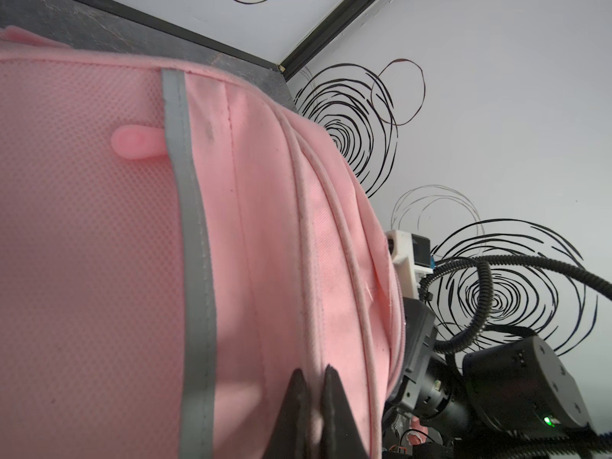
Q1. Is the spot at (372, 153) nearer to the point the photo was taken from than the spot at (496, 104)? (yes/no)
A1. no

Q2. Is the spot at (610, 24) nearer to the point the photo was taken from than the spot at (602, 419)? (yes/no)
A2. yes

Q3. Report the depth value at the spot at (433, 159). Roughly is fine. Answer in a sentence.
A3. From where the picture was taken, the spot at (433, 159) is about 55 cm away.

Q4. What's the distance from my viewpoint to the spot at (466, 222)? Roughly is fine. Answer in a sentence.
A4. The distance between the lens and the spot at (466, 222) is 54 cm.

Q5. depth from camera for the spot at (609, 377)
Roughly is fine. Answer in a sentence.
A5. From the viewpoint of this photo, the spot at (609, 377) is 48 cm away.

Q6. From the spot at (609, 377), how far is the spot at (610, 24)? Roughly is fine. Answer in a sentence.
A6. Measured point to point, the spot at (609, 377) and the spot at (610, 24) are 59 cm apart.

